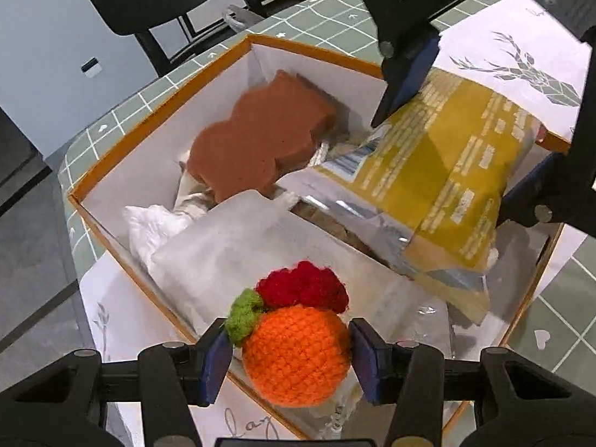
**Which sits closer to the camera, the brown sponge at pixel x=276, y=125 or the crocheted orange at pixel x=291, y=335, in this frame?**
the crocheted orange

**Does the crocheted orange at pixel x=291, y=335 fit in 0.6 inches of space side to side? Yes or no?**
no

